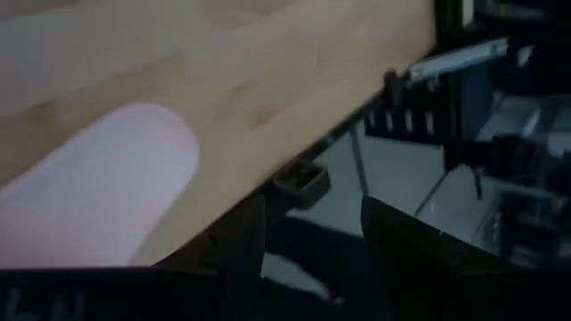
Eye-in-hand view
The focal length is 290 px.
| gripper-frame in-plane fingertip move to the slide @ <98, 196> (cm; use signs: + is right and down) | (-15.2, 4.2) |
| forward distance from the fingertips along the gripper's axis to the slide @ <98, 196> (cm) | 9.6 |
